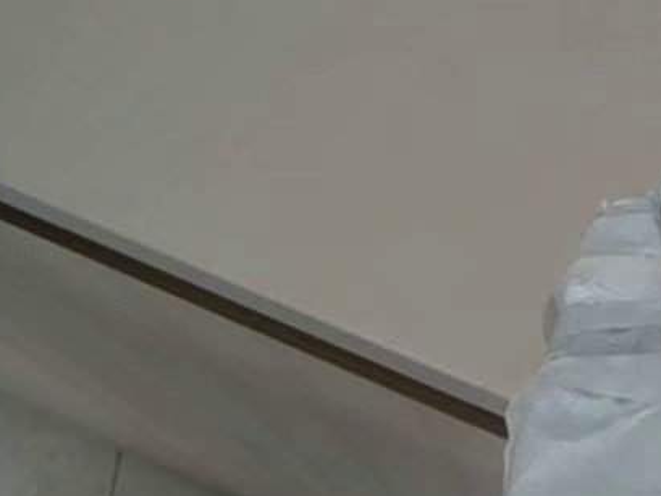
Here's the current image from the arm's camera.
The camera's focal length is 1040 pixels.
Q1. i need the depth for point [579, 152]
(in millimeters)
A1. About 230 mm.

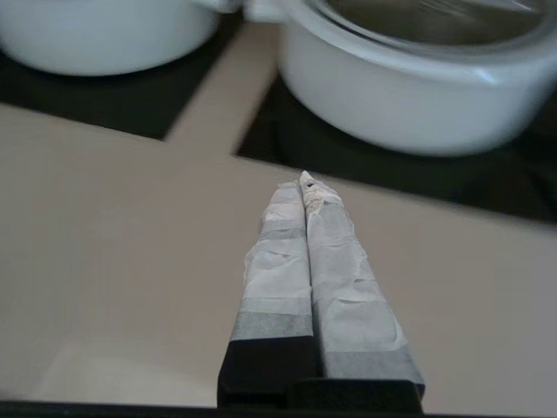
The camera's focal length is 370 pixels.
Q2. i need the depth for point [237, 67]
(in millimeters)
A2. About 491 mm.

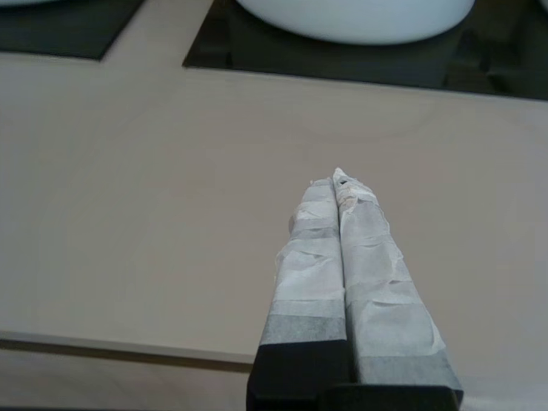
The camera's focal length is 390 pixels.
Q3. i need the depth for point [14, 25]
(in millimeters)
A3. About 427 mm.

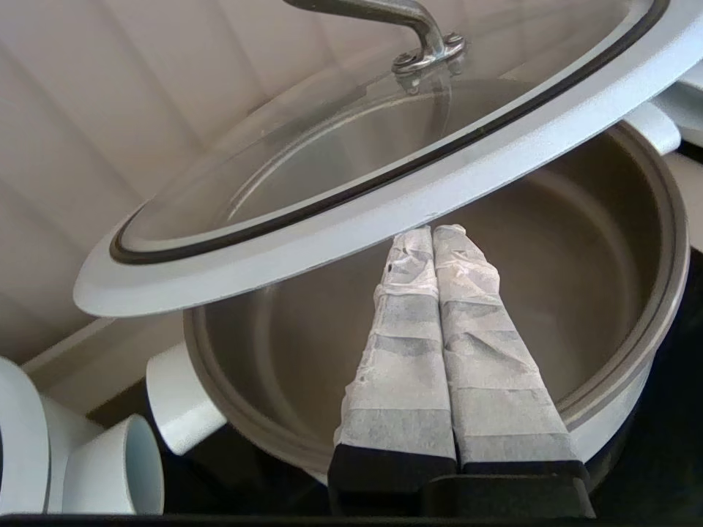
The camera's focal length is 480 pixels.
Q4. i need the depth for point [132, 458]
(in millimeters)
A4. About 311 mm.

